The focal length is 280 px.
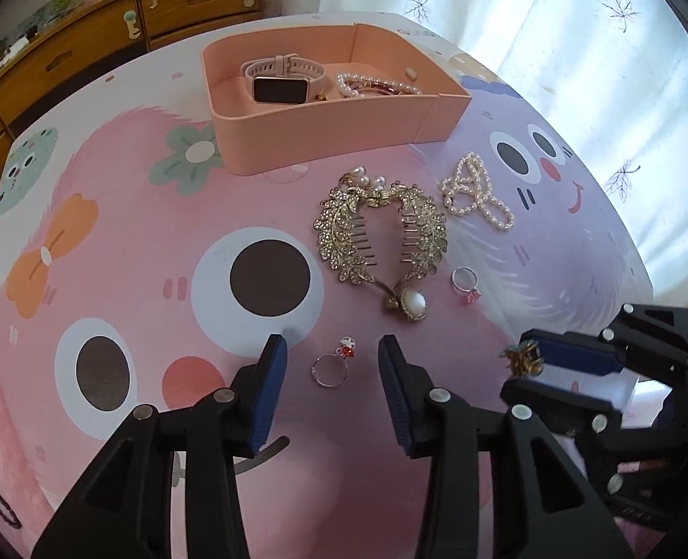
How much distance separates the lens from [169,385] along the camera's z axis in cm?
11.2

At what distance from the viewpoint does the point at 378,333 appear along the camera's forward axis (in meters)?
0.141

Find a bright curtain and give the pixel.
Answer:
(593, 45)

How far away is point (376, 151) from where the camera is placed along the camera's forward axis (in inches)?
7.27

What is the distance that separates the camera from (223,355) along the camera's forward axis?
0.405 feet

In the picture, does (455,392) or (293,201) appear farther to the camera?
(293,201)

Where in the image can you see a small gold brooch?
[524,356]

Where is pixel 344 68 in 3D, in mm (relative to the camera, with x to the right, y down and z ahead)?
(3, -204, 219)

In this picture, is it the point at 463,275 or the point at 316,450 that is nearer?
the point at 316,450

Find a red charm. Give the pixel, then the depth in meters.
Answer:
[334,364], 0.132 meters

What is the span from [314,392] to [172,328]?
7.8cm

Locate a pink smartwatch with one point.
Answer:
[282, 82]

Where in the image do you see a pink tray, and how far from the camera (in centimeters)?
[322, 134], 15.2 centimeters

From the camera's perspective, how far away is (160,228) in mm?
137

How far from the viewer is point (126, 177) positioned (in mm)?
143

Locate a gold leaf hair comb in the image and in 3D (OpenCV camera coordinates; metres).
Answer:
[381, 233], at (0.022, -0.027, 0.161)

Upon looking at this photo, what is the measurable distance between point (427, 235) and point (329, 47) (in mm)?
207

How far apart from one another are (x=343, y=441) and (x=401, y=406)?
0.058 meters

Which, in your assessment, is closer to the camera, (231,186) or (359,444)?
(359,444)

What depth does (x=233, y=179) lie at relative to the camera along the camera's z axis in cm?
15.6

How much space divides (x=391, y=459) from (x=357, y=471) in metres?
0.018

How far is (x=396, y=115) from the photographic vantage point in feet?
0.519

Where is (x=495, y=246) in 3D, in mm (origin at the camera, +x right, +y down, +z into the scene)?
(106, -21, 176)
